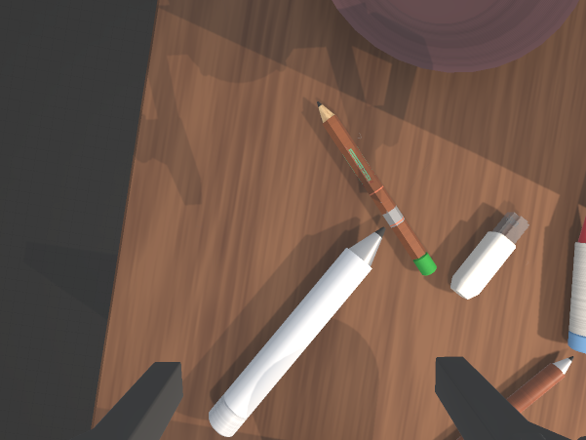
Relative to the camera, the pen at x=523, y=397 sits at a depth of 21.0 centimeters.
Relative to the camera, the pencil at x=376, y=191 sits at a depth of 20.3 centimeters.
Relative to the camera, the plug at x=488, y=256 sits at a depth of 20.1 centimeters.
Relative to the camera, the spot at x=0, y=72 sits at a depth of 98.8 centimeters.
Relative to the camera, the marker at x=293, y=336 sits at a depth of 19.4 centimeters.
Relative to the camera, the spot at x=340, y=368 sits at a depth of 21.4 centimeters.
